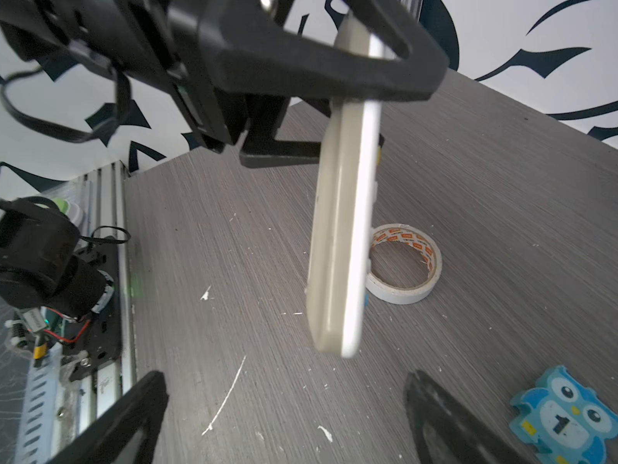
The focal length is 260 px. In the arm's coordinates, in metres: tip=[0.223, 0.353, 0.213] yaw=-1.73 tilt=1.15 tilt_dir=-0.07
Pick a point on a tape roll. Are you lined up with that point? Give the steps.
Tape roll: at (392, 232)
Where the gripper would land, going straight down: (321, 428)
Error right in the picture ≈ 0.110 m
Error up in the picture ≈ 0.192 m
Picture right, in the arm's axes = (cos(yaw), sin(yaw)) = (cos(-1.73), sin(-1.73)) = (-0.159, -0.987)
Picture up, in the arm's axes = (-sin(yaw), cos(yaw)) = (0.987, -0.159)
Move = error right × picture right + error up × picture up = 0.110 × (-0.159, -0.987) + 0.192 × (0.987, -0.159) = (0.172, -0.139) m
New position = tip + move = (0.223, 0.353) + (0.172, -0.139) = (0.395, 0.214) m
Length of the move = √(0.172² + (-0.139)²) = 0.221 m
Lined up (within 0.02 m)? 0.221 ≥ 0.02, so no
